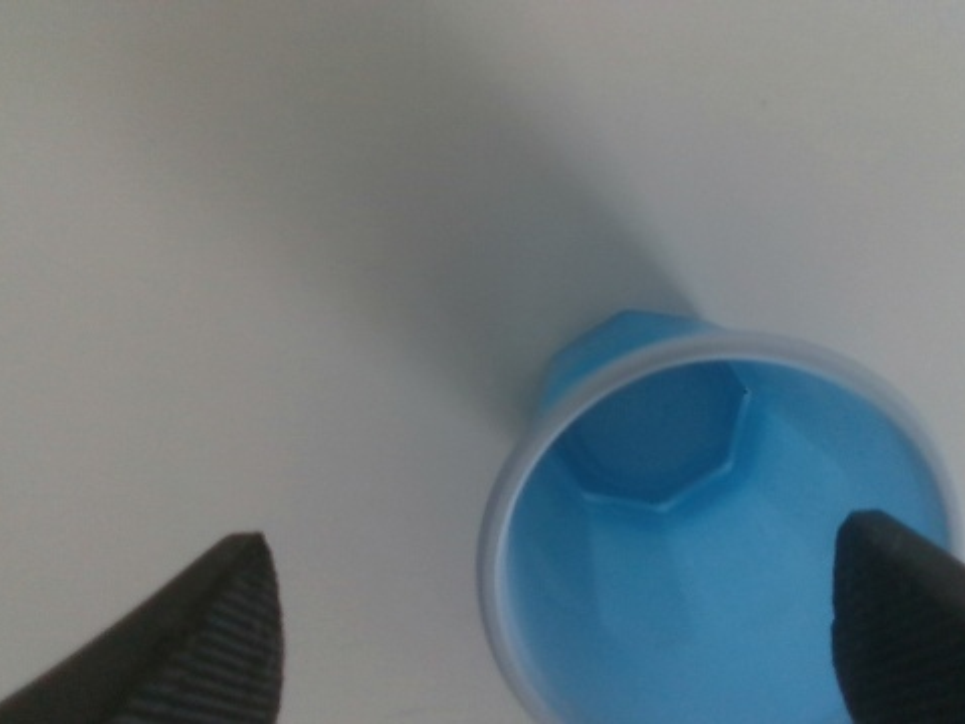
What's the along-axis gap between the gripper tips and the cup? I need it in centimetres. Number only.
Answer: 9.3
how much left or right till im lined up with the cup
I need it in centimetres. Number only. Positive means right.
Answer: 4.0
